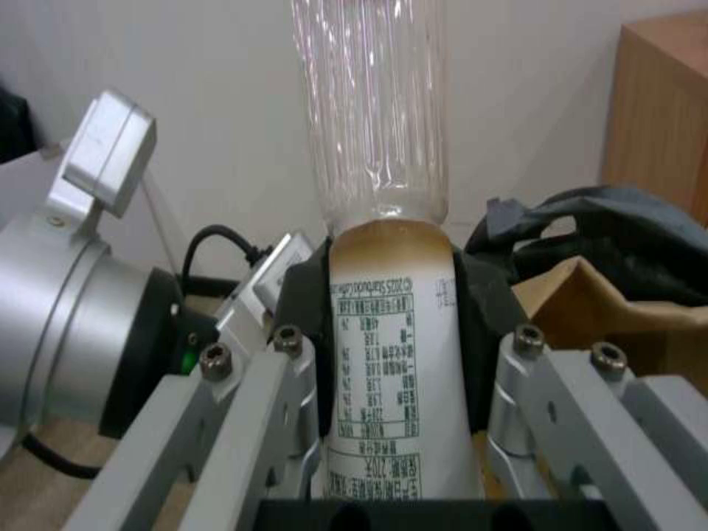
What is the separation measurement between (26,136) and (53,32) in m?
0.31

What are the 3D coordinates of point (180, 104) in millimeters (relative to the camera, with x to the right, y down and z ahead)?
(-413, -288, 851)

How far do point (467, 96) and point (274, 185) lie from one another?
0.45 metres

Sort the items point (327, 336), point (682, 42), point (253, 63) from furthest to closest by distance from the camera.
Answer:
point (253, 63) > point (682, 42) > point (327, 336)

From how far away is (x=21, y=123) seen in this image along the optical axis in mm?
1067

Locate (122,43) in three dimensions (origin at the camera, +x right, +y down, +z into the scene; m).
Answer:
(-0.551, -0.396, 0.849)

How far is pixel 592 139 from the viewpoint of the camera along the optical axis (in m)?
0.57

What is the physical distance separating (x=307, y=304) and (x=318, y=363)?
0.045 feet

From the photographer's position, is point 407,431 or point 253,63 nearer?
point 407,431

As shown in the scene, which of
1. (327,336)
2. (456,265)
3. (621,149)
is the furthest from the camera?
(621,149)

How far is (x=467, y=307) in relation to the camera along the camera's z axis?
11.0 cm

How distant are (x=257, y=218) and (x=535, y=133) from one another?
2.046 feet

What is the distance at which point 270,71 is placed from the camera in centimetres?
73.1

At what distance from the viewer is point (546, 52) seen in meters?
0.55

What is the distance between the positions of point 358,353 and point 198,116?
0.87 metres

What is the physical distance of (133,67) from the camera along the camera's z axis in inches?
33.91

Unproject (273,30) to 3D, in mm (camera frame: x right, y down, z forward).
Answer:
(-158, -342, 695)

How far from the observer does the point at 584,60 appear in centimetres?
53.5

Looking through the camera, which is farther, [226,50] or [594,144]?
[226,50]

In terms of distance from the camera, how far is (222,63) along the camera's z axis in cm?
76.8

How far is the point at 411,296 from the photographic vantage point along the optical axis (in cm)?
10.7

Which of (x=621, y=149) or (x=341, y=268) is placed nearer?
(x=341, y=268)
